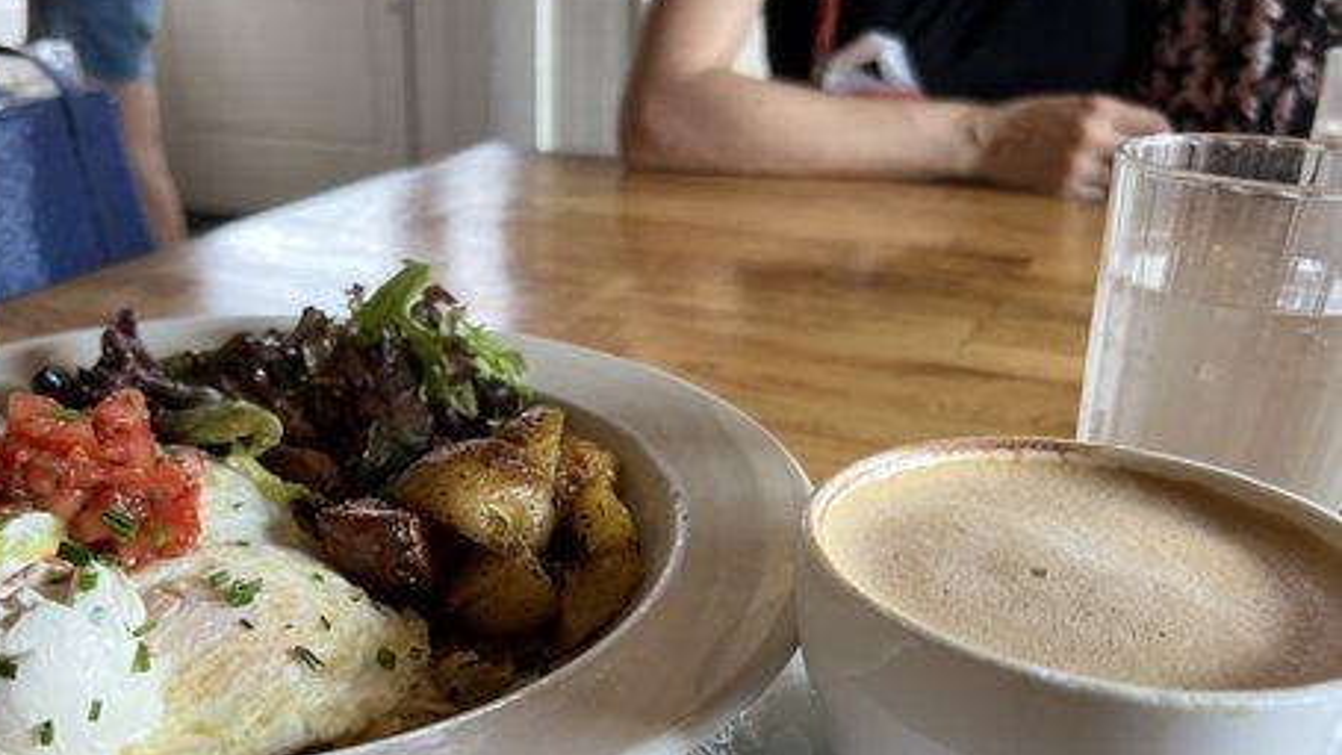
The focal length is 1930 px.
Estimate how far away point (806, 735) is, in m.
0.417
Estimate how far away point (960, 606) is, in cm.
36.4
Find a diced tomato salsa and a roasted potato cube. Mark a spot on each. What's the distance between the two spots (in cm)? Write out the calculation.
Diced tomato salsa: pixel (81, 473), depth ≈ 44.5 cm
Roasted potato cube: pixel (482, 496), depth ≈ 46.9 cm
Gap across the image ≈ 9.2 cm
Depth gap = 46.9 − 44.5 = 2.4 cm
Straight-line distance = √(gap across the image² + depth gap²) = √(9.2² + 2.4²) = 9.5 cm
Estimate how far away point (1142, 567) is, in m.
0.376
